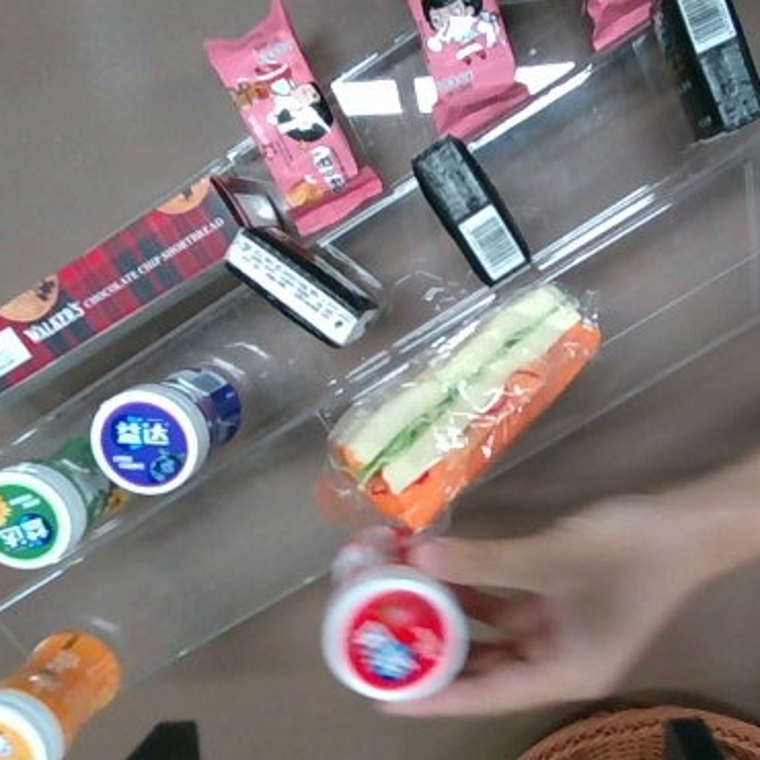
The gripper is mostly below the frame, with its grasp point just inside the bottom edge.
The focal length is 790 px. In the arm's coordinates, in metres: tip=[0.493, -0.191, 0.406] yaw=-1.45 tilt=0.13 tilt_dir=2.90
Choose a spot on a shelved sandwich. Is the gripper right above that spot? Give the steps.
Shelved sandwich: at (420, 438)
Going straight down, the gripper lands at: (489, 469)
Error right in the image ~ -0.027 m
Error up in the image ~ 0.017 m
Image right, in the arm's axes = (cos(yaw), sin(yaw)) = (cos(-1.45), sin(-1.45)) = (0.121, -0.993)
Image up, in the arm's axes = (-sin(yaw), cos(yaw)) = (0.993, 0.121)
Move = error right * image right + error up * image up = -0.027 * (0.121, -0.993) + 0.017 * (0.993, 0.121) = (0.014, 0.029) m
Target = tip + move = (0.493, -0.191) + (0.014, 0.029) = (0.507, -0.162) m
Length of the move = sqrt(0.014**2 + 0.029**2) = 0.032 m
Lined up (within 0.02 m)? 0.032 >= 0.02, so no
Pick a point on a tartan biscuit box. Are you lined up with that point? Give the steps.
Tartan biscuit box: at (177, 243)
Going straight down, the gripper lands at: (489, 469)
Error right in the image ~ -0.173 m
Error up in the image ~ 0.099 m
Image right, in the arm's axes = (cos(yaw), sin(yaw)) = (cos(-1.45), sin(-1.45)) = (0.121, -0.993)
Image up, in the arm's axes = (-sin(yaw), cos(yaw)) = (0.993, 0.121)
Move = error right * image right + error up * image up = -0.173 * (0.121, -0.993) + 0.099 * (0.993, 0.121) = (0.077, 0.184) m
Target = tip + move = (0.493, -0.191) + (0.077, 0.184) = (0.570, -0.007) m
Length of the move = sqrt(0.077**2 + 0.184**2) = 0.199 m
Lined up (within 0.02 m)? 0.199 >= 0.02, so no
